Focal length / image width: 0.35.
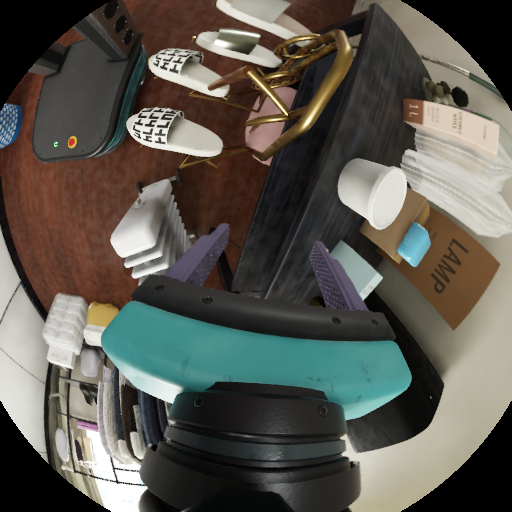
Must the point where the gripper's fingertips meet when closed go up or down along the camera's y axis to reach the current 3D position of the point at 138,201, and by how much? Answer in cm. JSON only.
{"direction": "up", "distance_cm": 14.9}

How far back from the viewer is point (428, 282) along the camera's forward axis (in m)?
0.289

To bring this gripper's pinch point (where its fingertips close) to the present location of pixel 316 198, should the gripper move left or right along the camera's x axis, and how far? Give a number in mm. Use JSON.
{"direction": "right", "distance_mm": 82}

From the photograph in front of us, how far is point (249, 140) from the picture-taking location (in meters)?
0.457

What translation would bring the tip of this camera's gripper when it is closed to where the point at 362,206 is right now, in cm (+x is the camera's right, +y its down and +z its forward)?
(14.6, -5.8, 2.3)

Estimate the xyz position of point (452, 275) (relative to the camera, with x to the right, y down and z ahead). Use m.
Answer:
(0.464, 0.046, 0.229)

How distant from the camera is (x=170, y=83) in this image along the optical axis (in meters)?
0.482

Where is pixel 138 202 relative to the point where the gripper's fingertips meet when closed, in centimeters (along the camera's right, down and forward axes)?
(-37.5, -14.5, 23.2)

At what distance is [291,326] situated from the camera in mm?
66

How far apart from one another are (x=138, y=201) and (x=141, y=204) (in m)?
0.014

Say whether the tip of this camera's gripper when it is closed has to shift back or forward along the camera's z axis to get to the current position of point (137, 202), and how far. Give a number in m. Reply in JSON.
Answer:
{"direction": "forward", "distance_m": 0.229}

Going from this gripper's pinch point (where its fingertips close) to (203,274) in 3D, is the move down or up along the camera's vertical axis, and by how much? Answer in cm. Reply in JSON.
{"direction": "down", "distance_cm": 3.1}

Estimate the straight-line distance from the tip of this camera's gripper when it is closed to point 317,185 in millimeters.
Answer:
134

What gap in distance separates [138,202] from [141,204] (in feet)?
0.039

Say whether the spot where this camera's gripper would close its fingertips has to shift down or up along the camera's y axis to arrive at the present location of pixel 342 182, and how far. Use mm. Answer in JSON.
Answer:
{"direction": "up", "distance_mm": 105}

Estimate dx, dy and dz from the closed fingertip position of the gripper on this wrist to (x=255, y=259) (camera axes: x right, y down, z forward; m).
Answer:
(-0.019, 0.029, 0.399)

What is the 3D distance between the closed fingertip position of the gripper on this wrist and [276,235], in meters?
0.374

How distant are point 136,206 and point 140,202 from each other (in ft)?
0.075

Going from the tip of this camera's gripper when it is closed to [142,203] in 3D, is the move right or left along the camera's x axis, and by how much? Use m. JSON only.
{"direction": "left", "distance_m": 0.366}

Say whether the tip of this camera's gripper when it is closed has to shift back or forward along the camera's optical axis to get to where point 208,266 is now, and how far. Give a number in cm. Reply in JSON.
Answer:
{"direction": "back", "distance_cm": 6.5}
